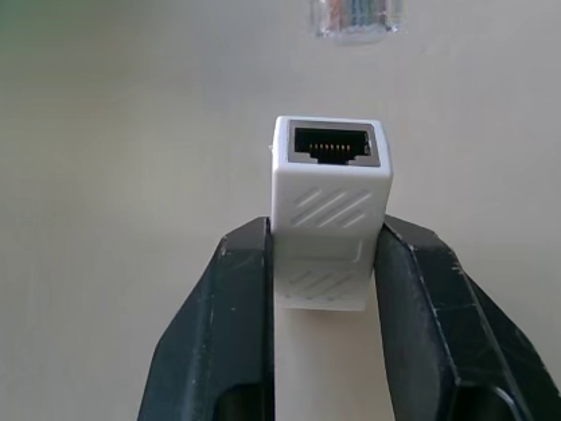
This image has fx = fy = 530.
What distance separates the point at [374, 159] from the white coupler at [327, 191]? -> It's about 0.9 centimeters.
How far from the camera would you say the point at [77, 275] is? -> 11.2 centimeters from the camera.
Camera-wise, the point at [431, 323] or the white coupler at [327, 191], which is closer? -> The point at [431, 323], it seems.
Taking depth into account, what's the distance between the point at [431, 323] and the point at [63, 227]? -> Somewhere around 8.5 centimeters.
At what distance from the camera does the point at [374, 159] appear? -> It's about 8.7 centimeters away.
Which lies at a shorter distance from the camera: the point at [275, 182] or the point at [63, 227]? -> The point at [275, 182], by the look of it.
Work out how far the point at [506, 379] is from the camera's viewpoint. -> About 6.1 centimeters from the camera.
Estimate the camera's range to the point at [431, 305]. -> Roughly 6.9 centimeters from the viewpoint.
